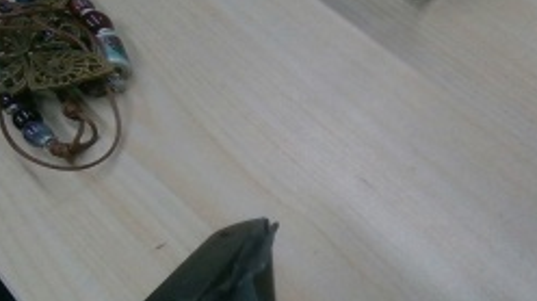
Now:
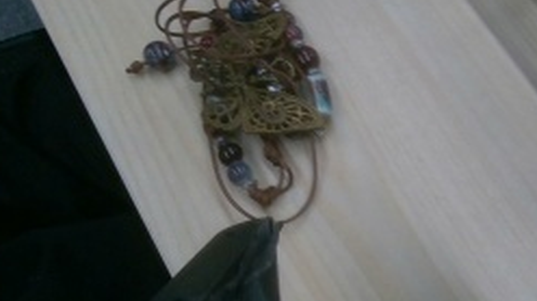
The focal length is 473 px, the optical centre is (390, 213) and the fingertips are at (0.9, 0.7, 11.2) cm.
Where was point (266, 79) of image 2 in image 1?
[54, 44]
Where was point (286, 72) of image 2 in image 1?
[72, 33]
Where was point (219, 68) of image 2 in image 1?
[2, 42]
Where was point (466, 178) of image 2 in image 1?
[270, 92]
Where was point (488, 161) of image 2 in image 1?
[289, 73]
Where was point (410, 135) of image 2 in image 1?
[211, 68]
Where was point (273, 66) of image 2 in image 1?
[59, 30]
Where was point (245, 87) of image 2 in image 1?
[30, 53]
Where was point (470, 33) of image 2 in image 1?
out of view
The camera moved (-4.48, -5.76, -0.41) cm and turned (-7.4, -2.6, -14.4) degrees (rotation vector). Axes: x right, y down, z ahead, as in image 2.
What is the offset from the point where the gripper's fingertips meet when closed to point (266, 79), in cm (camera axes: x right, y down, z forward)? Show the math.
Match in image 1: (54, 44)
Lens distortion: small
With the camera's turn undone = (54, 44) rotated by (7.4, 2.6, 14.4) degrees = (125, -103)
Shift in y = -103 − 79 = -182 px
Pixels from centre = -103 − 213 = -316 px
Depth = (focal length × move down − pixels from centre × move ahead) / shift = (473 × (-5.76) − (-316) × (-0.41)) / (-182) = (-2724.48 − 129.56) / (-182) = -2854.04 / (-182) = 15.7 cm
Right of the camera = (x − centre x) × depth / focal length = (266 − 390) × 15.7 / 473 = -4.1 cm
Down from the camera = (y − centre y) × depth / focal length = (79 − 213) × 15.7 / 473 = -4.4 cm
Offset = (right, down, depth) − fingertips = (-4.1, -4.4, 15.7) − (0.9, 0.7, 11.2) = (-5.0, -5.1, 4.5) cm
Between the fingers? no
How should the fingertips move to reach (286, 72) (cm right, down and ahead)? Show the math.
Match in image 1: (72, 33)
Lens distortion: small
With the camera's turn undone = (72, 33) rotated by (7.4, 2.6, 14.4) degrees = (145, -110)
Shift in y = -110 − 72 = -182 px
Pixels from centre = -110 − 213 = -323 px
Depth = (focal length × move down − pixels from centre × move ahead) / shift = (473 × (-5.76) − (-323) × (-0.41)) / (-182) = (-2724.48 − 132.43) / (-182) = -2856.91 / (-182) = 15.7 cm
Right of the camera = (x − centre x) × depth / focal length = (286 − 390) × 15.7 / 473 = -3.5 cm
Down from the camera = (y − centre y) × depth / focal length = (72 − 213) × 15.7 / 473 = -4.7 cm
Offset = (right, down, depth) − fingertips = (-3.5, -4.7, 15.7) − (0.9, 0.7, 11.2) = (-4.4, -5.4, 4.5) cm
Between the fingers? no
